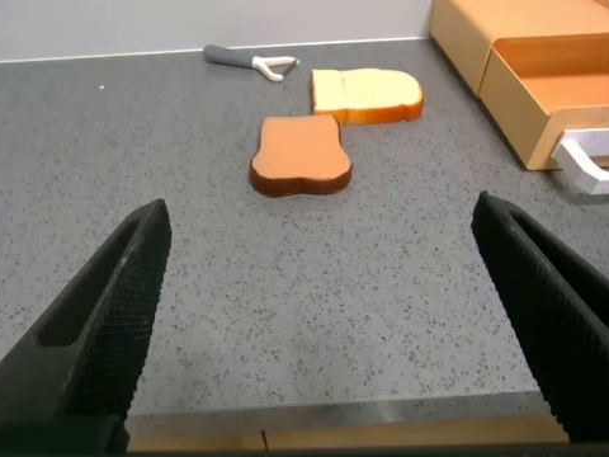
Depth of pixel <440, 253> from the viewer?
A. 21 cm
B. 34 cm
B. 34 cm
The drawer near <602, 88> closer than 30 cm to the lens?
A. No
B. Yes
A. No
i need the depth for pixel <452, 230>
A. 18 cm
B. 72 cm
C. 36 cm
C. 36 cm
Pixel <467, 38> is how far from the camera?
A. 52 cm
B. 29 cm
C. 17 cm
A. 52 cm
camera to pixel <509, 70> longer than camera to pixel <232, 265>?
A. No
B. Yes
B. Yes
